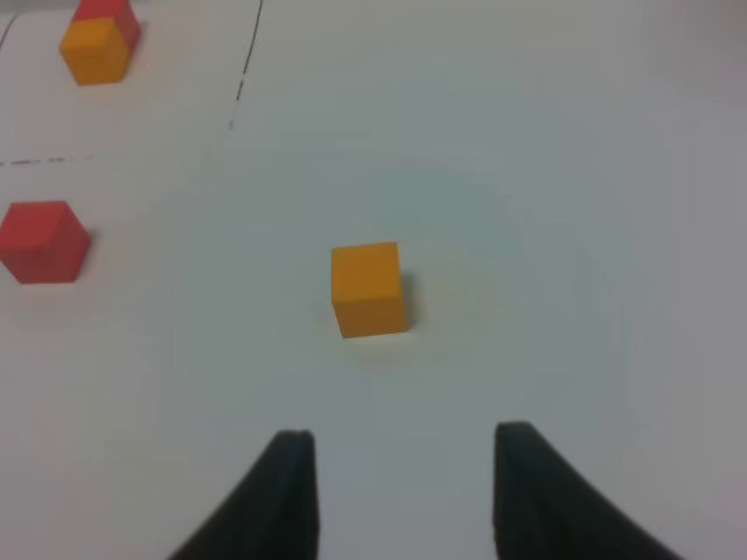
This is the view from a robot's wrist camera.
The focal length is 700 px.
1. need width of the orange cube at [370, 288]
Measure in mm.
40mm
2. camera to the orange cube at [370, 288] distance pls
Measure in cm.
39.1cm
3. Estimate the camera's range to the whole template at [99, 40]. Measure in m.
0.592m
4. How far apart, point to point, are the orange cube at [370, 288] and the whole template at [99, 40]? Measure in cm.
36.6cm
